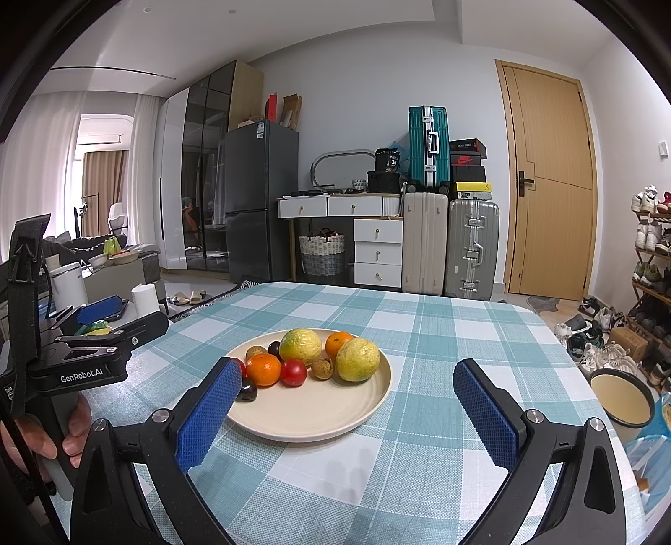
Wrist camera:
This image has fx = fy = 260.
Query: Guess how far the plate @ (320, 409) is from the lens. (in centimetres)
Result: 23.5cm
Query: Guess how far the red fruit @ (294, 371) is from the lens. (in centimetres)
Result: 26.2cm
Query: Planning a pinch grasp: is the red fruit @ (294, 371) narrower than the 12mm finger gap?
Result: no
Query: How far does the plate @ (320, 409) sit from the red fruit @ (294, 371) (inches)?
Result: 2.0in
